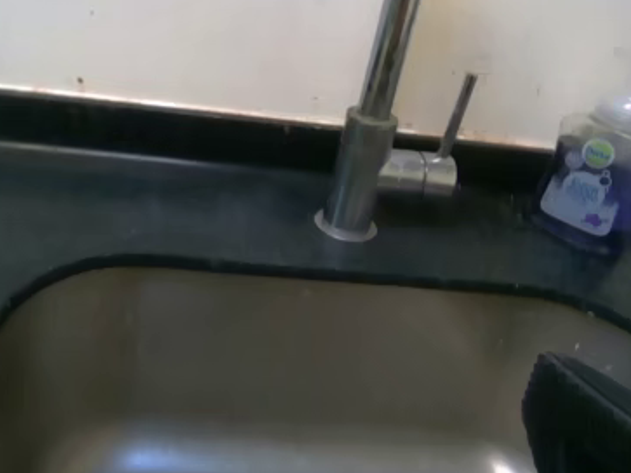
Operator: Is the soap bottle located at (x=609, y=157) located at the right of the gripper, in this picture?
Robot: Yes.
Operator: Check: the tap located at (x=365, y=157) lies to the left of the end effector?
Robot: No.
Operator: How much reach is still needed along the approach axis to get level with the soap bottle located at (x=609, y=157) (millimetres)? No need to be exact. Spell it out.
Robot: Three hundred fourteen millimetres.
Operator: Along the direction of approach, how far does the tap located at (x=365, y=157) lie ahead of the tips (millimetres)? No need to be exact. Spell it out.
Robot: Two hundred eighty millimetres.
